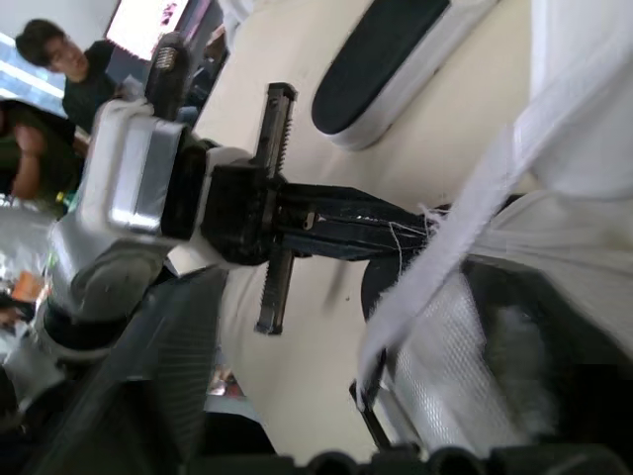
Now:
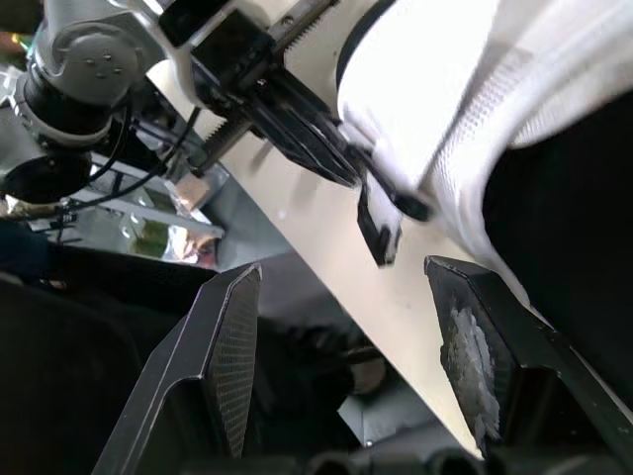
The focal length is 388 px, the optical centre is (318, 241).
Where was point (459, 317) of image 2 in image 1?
on the gripper
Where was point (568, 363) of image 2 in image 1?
on the gripper
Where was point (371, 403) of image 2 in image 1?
out of view
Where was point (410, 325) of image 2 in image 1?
out of view
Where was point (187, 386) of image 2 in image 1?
on the gripper
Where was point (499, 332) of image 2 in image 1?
on the gripper
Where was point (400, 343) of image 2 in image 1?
out of view
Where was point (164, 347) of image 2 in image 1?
on the gripper
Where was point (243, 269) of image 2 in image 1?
on the gripper
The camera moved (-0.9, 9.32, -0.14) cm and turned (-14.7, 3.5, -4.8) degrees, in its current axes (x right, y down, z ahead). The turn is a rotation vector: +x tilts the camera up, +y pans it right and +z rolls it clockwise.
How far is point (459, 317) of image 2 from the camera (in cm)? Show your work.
Same point in image 1: it moves with the camera, so can't triangulate
Depth ≈ 8.1 cm
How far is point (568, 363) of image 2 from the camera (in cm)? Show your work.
Same point in image 1: it moves with the camera, so can't triangulate
Depth ≈ 6.1 cm
